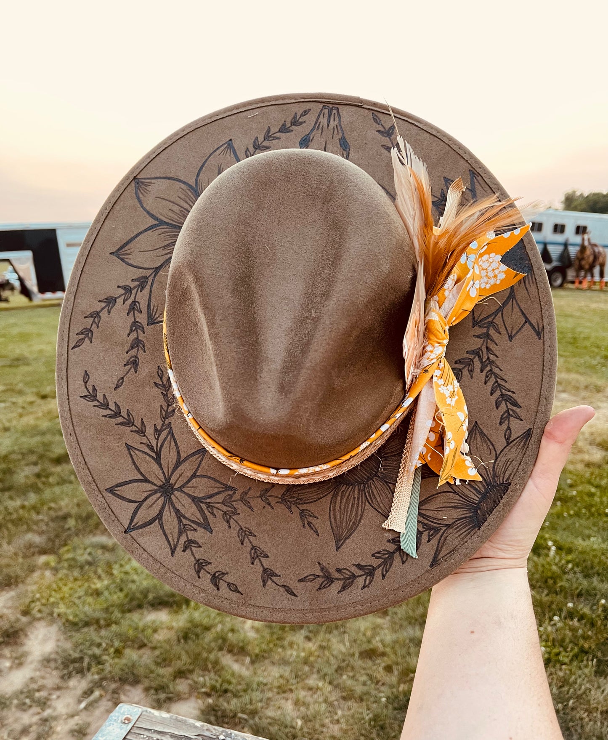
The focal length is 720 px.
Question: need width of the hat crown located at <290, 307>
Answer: 6.1 inches

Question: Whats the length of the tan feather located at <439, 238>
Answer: 7.3 inches

